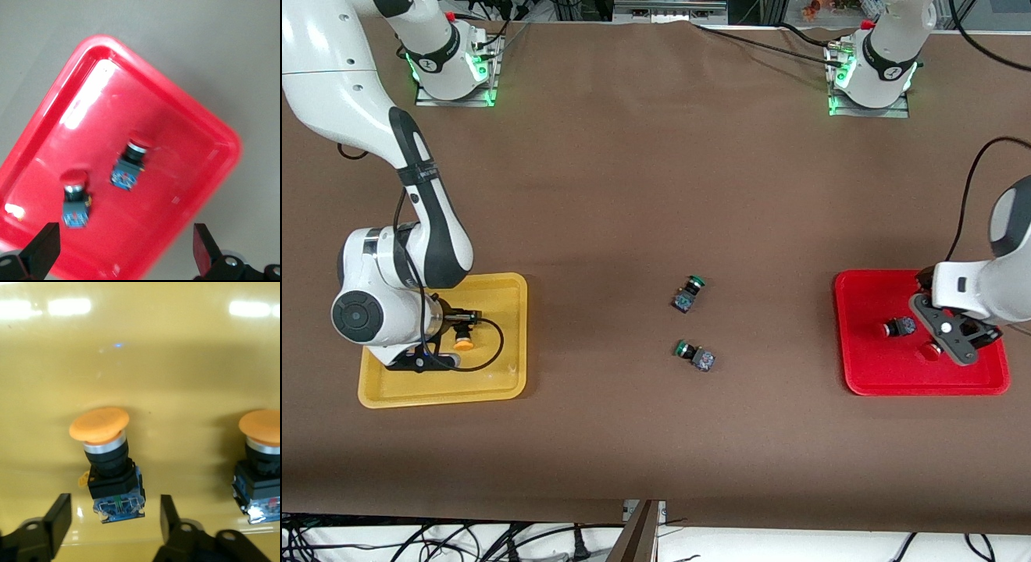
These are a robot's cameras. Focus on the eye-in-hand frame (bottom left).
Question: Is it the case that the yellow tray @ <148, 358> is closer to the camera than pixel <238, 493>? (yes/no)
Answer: Yes

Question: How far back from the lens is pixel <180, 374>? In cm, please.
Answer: Approximately 15.7 centimetres

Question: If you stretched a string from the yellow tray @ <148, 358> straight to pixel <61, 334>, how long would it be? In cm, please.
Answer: Approximately 5.9 centimetres

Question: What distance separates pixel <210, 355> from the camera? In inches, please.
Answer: Approximately 6.0 inches

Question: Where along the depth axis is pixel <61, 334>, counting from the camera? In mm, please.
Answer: Approximately 143 millimetres

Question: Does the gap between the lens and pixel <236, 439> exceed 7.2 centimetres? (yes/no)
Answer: Yes

